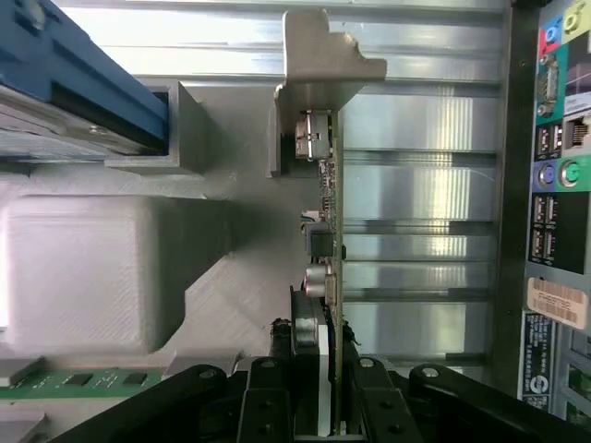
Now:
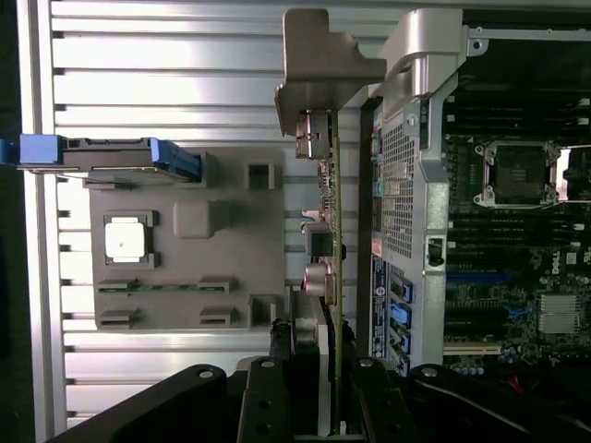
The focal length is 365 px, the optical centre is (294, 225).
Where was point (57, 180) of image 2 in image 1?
out of view
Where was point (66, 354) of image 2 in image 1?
out of view
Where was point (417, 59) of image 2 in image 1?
out of view
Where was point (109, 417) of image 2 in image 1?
on the gripper
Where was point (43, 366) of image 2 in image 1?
out of view
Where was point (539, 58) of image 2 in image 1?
out of view
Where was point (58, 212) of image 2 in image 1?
out of view
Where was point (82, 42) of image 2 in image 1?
out of view
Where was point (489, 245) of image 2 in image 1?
out of view
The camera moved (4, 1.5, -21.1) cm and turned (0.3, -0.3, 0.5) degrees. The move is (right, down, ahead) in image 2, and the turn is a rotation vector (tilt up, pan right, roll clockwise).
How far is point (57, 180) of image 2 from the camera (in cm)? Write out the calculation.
Same point in image 1: out of view, so can't triangulate
Depth by eye: about 41.5 cm
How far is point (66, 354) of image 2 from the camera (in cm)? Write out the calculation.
Same point in image 1: out of view, so can't triangulate
Depth by eye: about 42.7 cm
